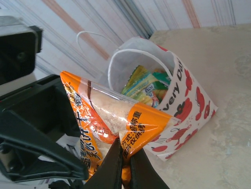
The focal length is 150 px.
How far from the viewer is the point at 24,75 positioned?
0.133m

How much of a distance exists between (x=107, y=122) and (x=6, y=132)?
72mm

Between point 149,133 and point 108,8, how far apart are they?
76.4cm

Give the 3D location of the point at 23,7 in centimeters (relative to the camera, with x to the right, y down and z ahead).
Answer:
(-35.7, -30.4, 54.0)

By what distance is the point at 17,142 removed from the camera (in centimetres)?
10.4

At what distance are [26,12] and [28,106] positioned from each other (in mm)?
585

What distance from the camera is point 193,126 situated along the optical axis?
0.342m

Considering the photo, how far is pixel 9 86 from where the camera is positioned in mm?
129

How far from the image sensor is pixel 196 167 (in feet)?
1.224

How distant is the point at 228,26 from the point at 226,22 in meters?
0.015

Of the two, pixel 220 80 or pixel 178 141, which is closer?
pixel 178 141

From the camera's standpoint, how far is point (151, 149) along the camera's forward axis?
34.5cm

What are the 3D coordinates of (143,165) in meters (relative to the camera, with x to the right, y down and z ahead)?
(0.008, 0.031, 0.065)

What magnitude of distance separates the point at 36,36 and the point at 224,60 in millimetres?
525

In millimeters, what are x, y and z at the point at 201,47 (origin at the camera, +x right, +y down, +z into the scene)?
(281, -170, 564)

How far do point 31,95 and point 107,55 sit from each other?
26.44 inches

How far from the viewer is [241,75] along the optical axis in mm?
421

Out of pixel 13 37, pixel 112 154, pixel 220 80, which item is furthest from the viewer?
pixel 220 80

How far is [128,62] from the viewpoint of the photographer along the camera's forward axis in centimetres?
40.5

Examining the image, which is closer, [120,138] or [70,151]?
[120,138]

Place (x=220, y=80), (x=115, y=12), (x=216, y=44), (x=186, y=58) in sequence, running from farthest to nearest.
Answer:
(x=115, y=12) → (x=186, y=58) → (x=216, y=44) → (x=220, y=80)

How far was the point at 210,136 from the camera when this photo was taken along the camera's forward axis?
39.0 cm

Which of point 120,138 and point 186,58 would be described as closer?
point 120,138
